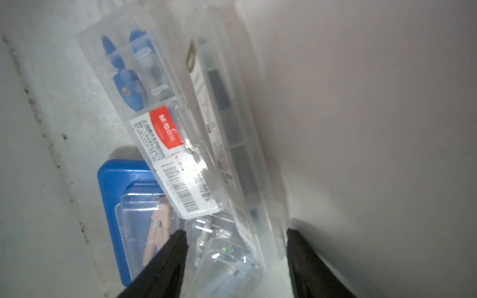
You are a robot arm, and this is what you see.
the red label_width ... 10 mm.
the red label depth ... 83 mm.
